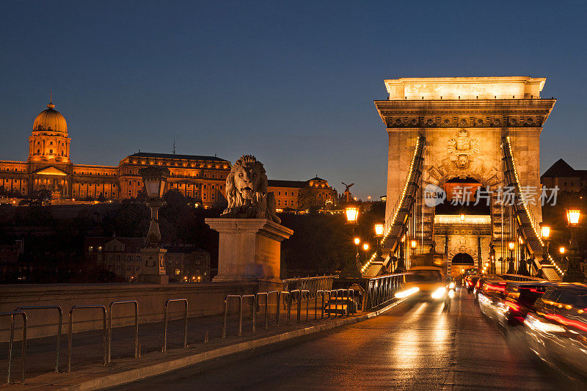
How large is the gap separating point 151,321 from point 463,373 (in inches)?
297

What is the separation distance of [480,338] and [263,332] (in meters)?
5.38

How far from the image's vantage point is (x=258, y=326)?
58.3 ft

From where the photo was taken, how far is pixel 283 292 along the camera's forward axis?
19.8 metres

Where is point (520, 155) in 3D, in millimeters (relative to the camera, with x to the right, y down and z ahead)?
(19232, -3356, 67500)

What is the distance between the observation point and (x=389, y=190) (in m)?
69.0

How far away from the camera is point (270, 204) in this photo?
2317 centimetres

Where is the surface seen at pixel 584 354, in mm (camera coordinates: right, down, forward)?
(3778, 2068, 10352)

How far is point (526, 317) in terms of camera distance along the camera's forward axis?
47.9 feet

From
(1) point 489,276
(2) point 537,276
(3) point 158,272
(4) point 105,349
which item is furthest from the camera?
(2) point 537,276

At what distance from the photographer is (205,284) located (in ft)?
62.2

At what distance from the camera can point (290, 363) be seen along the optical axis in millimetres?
12891

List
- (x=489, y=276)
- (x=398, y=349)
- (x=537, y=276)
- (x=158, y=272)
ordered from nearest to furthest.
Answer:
(x=398, y=349) < (x=158, y=272) < (x=489, y=276) < (x=537, y=276)

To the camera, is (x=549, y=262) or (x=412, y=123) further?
(x=412, y=123)

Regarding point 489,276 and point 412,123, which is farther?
point 412,123

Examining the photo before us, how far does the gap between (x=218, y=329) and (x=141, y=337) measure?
2.44 metres

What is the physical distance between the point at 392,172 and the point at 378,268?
26.9 metres

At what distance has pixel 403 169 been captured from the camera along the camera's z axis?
69062mm

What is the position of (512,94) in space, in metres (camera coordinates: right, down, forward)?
(18.88, -8.73, 68.69)

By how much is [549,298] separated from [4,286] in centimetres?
904

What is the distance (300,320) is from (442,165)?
5036 cm

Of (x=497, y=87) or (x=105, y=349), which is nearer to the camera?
(x=105, y=349)

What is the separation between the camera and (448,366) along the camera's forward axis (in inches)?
507
